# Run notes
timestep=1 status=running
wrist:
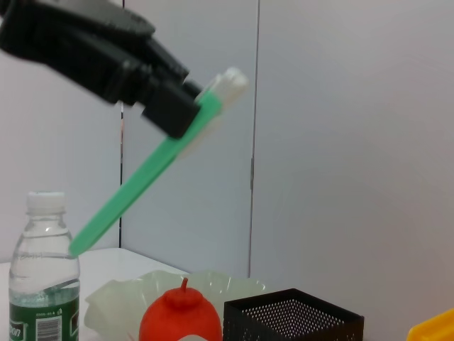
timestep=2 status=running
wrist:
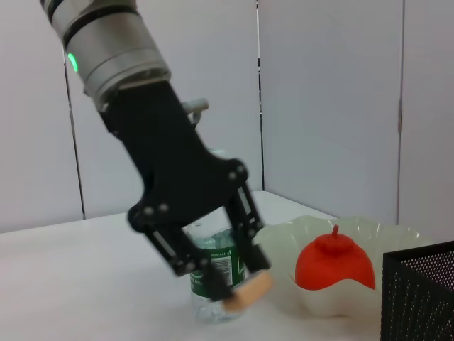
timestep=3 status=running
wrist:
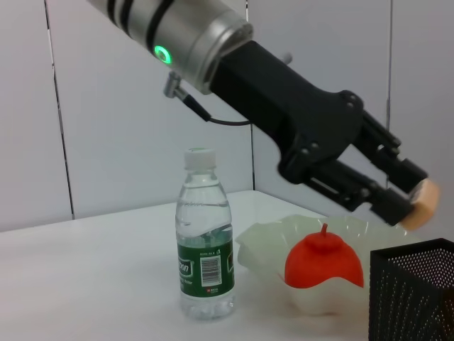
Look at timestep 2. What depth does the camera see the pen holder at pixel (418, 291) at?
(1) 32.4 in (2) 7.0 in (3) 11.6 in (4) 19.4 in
(3) 11.6 in
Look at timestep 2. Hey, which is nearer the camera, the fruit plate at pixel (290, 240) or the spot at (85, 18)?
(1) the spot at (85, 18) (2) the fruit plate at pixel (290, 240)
(1) the spot at (85, 18)
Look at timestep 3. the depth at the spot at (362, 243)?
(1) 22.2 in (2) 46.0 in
(1) 22.2 in
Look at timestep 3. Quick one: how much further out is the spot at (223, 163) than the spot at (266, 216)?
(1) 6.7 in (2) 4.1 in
(1) 6.7 in
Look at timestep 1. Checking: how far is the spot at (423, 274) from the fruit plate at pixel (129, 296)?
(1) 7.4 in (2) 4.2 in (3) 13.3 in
(3) 13.3 in
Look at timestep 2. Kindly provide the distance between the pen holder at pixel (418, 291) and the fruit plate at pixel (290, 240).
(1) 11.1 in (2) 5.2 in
(1) 11.1 in
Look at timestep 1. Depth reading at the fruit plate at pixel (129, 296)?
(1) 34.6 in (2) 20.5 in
(2) 20.5 in
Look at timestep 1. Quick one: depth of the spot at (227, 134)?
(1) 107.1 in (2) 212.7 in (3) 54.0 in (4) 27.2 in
(4) 27.2 in
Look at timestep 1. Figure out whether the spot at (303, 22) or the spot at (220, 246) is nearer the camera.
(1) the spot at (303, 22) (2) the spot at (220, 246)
(1) the spot at (303, 22)
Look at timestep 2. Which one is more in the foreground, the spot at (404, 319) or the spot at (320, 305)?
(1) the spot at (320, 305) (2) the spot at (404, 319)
(2) the spot at (404, 319)
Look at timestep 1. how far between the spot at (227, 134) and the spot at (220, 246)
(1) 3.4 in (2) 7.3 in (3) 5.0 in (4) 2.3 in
(2) 7.3 in
